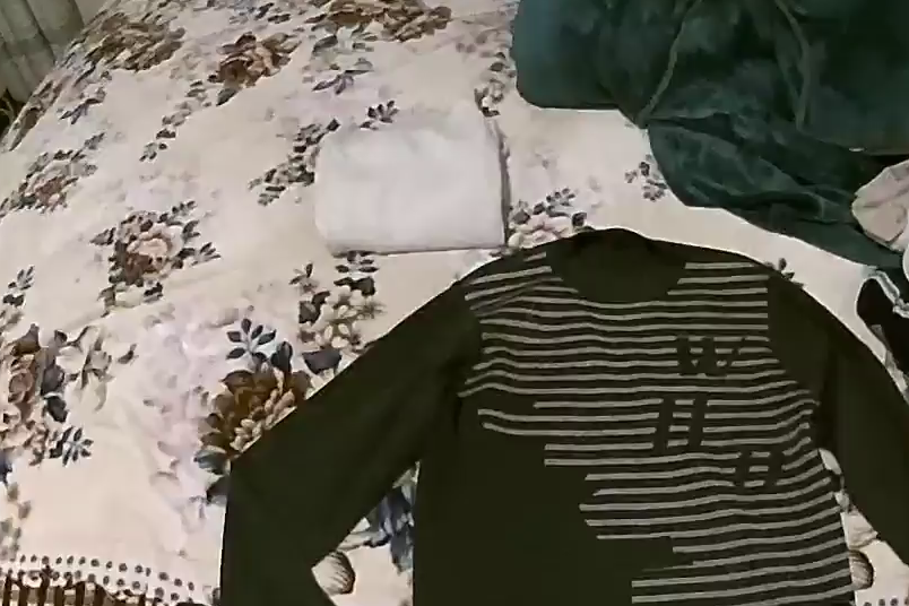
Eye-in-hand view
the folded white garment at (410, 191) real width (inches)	8
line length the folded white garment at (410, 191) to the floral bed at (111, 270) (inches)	14
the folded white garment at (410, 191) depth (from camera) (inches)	27
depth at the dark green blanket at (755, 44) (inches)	29
